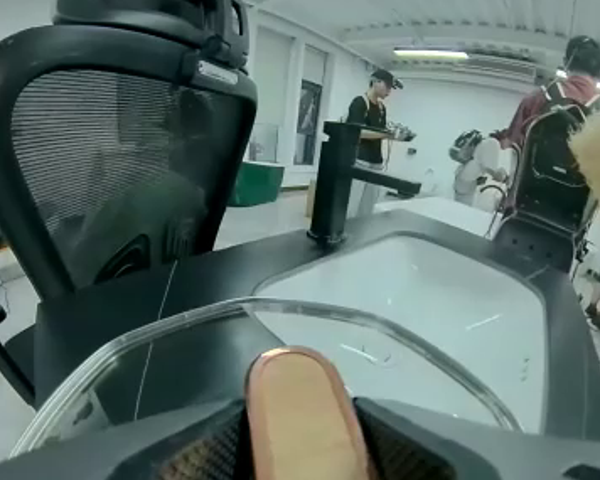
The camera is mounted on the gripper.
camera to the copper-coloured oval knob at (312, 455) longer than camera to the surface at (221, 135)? no
